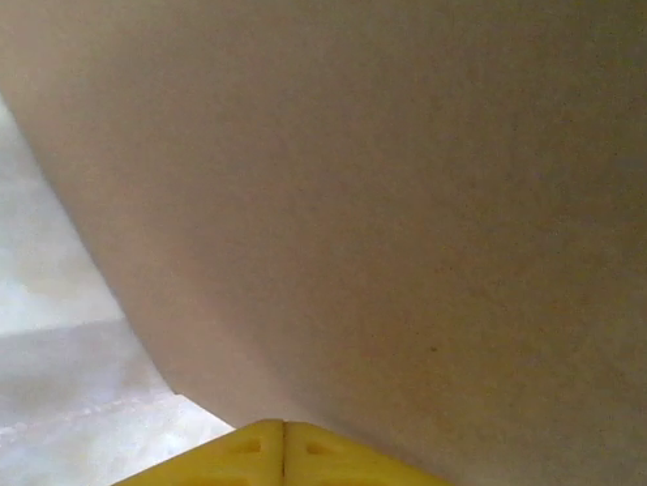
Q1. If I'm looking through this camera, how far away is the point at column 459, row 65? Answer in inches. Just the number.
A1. 1.6

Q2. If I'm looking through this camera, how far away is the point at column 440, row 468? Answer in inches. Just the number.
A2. 2.9

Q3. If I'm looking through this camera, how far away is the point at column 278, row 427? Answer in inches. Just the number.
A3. 3.4

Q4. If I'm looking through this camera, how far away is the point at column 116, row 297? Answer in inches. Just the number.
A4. 6.4

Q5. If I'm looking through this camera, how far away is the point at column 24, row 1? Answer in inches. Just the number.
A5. 3.7

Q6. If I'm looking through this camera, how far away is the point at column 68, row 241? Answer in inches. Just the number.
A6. 6.2

